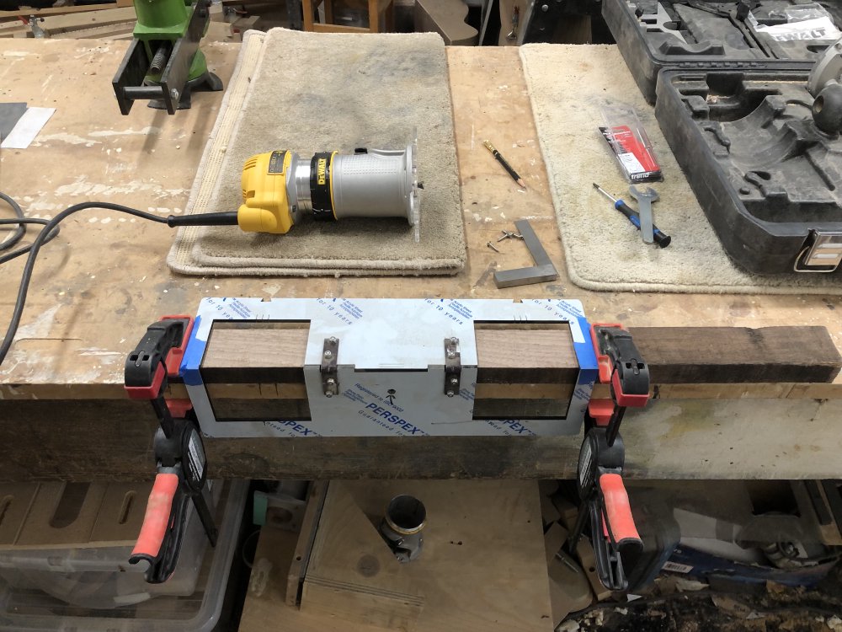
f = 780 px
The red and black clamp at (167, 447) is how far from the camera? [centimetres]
73.7 centimeters

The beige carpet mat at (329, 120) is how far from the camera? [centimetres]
107.2 centimeters

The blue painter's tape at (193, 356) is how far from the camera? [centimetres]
74.1 centimeters

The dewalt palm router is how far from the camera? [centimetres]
89.6 centimeters

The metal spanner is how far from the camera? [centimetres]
95.6 centimeters

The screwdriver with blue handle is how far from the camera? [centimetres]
95.5 centimeters

